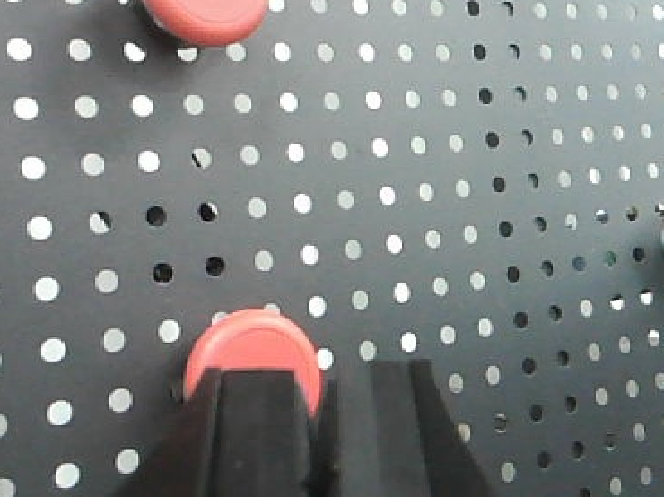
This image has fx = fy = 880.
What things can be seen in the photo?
There are two round red objects, a dark panel full of holes, and the dark fingers of a gripper.
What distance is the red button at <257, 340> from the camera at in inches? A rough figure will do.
9
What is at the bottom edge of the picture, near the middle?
The dark fingers of a gripper are there.
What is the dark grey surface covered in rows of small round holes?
A perforated panel
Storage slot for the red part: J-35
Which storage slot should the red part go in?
The red part should go in slot J-35.
